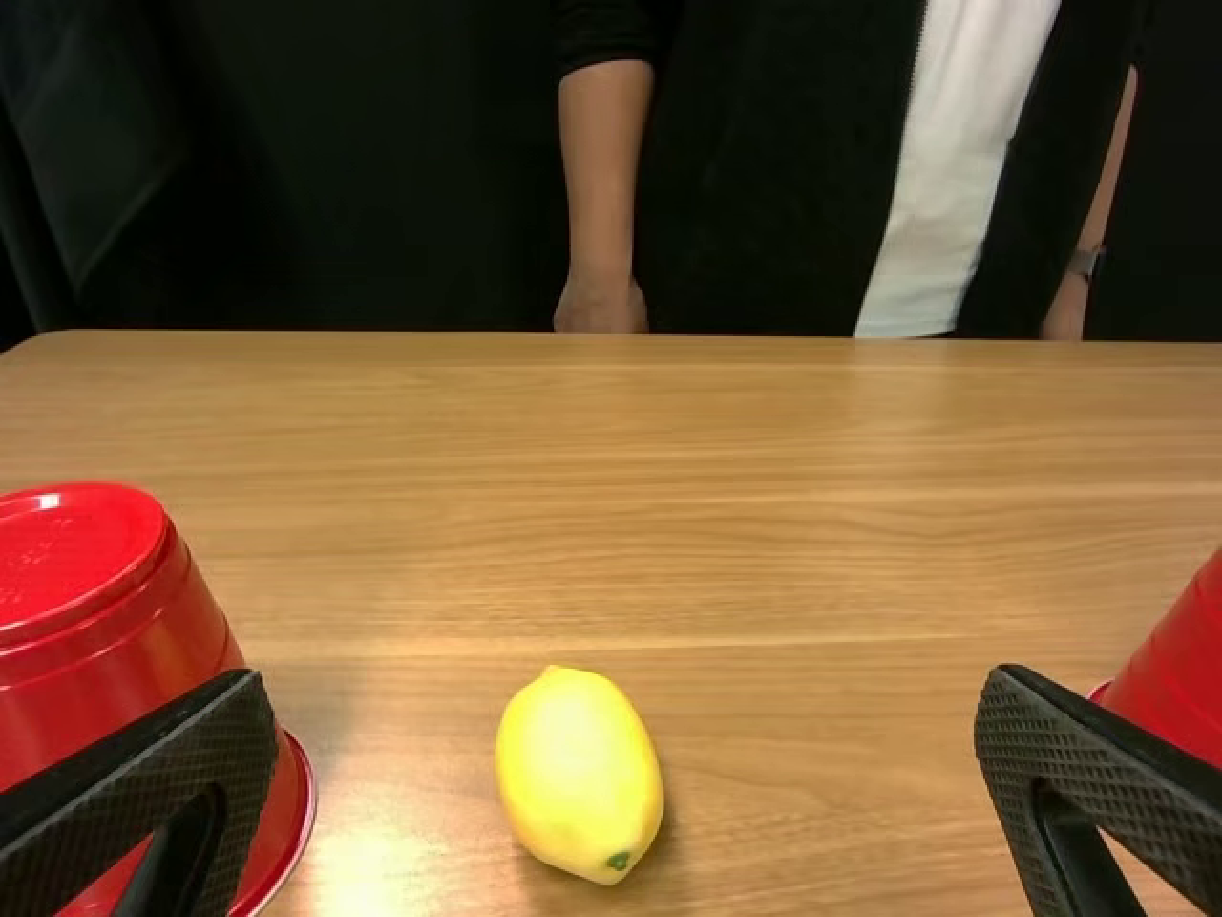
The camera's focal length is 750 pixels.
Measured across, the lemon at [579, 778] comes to 0.05m.
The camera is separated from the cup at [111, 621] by 0.17m.
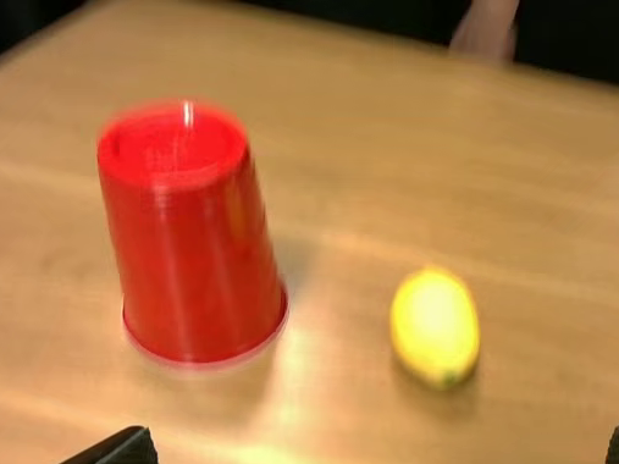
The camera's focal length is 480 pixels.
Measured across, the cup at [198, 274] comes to 0.07m.
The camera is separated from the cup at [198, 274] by 0.22m.
